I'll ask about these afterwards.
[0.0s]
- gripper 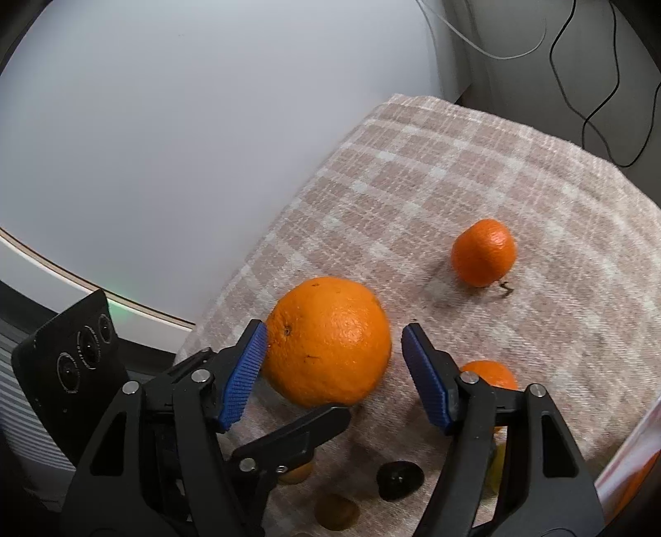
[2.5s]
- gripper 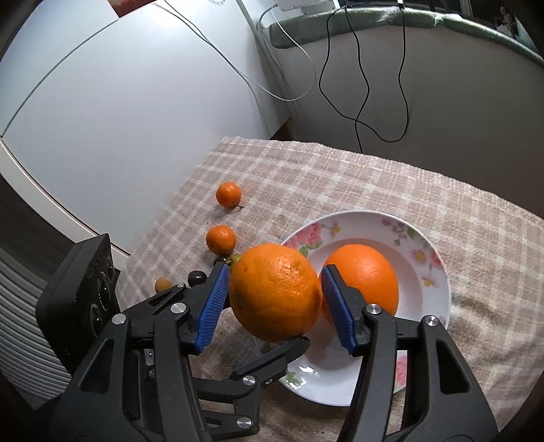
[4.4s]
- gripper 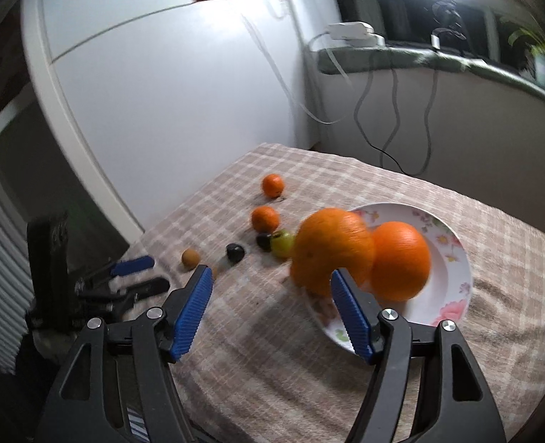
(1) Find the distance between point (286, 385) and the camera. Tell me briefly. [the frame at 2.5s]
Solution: It's 12.7 cm away.
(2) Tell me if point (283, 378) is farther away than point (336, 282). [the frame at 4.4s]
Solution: Yep
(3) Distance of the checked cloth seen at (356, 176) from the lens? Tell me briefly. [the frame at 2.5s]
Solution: Roughly 26.0 cm.
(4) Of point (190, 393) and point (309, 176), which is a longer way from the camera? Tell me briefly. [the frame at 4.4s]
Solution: Point (309, 176) sits farther back.
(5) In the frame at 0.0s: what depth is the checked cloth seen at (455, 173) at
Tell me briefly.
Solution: Somewhere near 16.6 cm.
